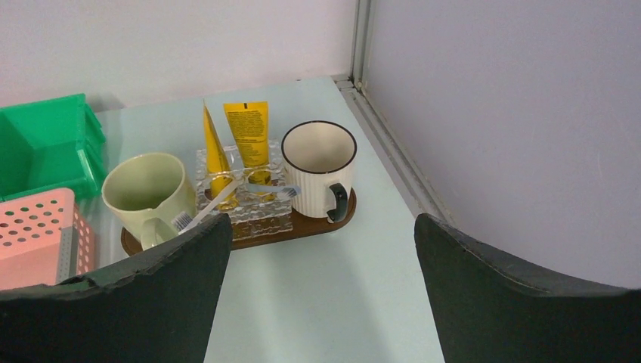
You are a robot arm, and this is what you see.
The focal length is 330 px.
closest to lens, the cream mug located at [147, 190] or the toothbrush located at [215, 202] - The toothbrush
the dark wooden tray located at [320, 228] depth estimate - 43 centimetres
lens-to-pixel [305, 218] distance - 43 centimetres
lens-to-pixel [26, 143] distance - 53 centimetres
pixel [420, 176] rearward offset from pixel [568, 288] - 48 centimetres
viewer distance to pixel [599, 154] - 29 centimetres
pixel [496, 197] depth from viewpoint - 42 centimetres
